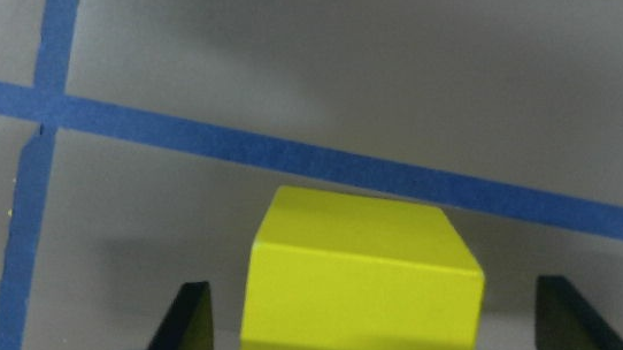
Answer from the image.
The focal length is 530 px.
Q1. The yellow block at 364,284: how do the jaws need to move on all three axes to get there?
A1. 5 millimeters left, 24 millimeters up and 47 millimeters back

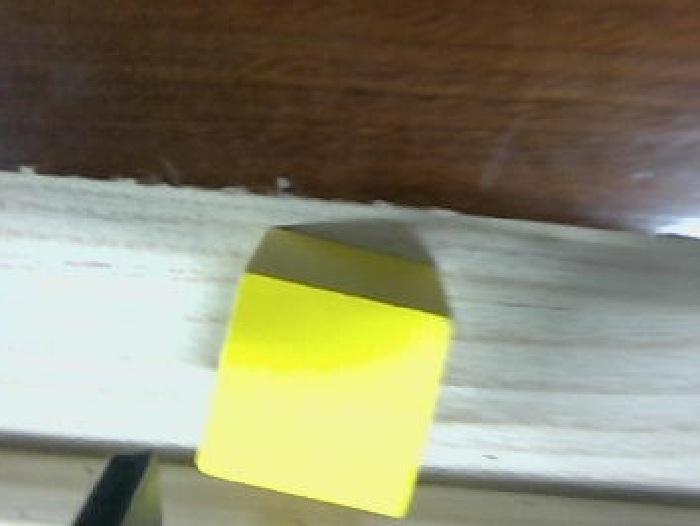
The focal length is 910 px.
Q2. The yellow block at 337,350: how do the jaws need to move on all three axes to get there?
A2. 18 millimeters left, 2 millimeters up and 53 millimeters forward

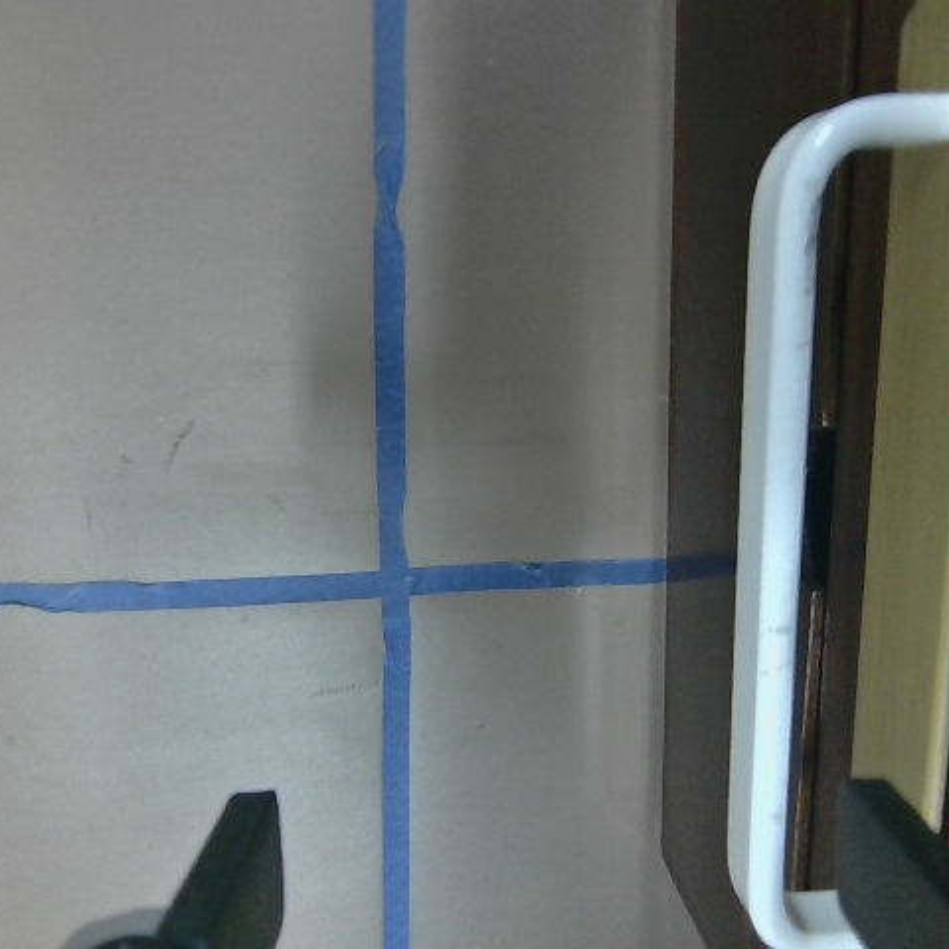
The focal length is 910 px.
Q3. The metal handle at 900,119: how do the jaws need to move on all three axes to get there?
A3. 61 millimeters right, 120 millimeters up and 11 millimeters forward

